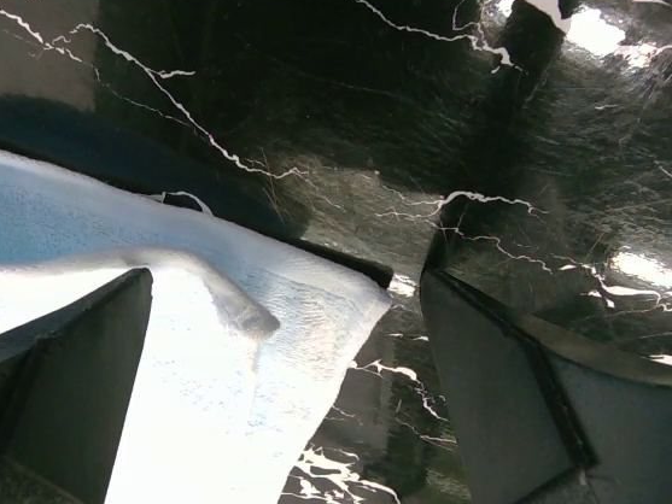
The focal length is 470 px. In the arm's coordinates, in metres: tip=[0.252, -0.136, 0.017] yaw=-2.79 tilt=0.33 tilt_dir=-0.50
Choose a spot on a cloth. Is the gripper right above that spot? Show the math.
Cloth: at (11, 235)
Where the gripper would land: (291, 262)
Gap right in the picture ≈ -0.100 m
Gap up in the picture ≈ 0.003 m
Picture right, in the arm's axes = (cos(yaw), sin(yaw)) = (cos(-2.79), sin(-2.79)) = (-0.939, -0.344)
Picture up, in the arm's axes = (-sin(yaw), cos(yaw)) = (0.344, -0.939)
Move = gap right × picture right + gap up × picture up = -0.100 × (-0.939, -0.344) + 0.003 × (0.344, -0.939) = (0.095, 0.032) m
New position = tip + move = (0.252, -0.136) + (0.095, 0.032) = (0.347, -0.104) m
Distance to move = √(0.095² + 0.032²) = 0.100 m
Lined up (within 0.02 m)? 0.100 ≥ 0.02, so no
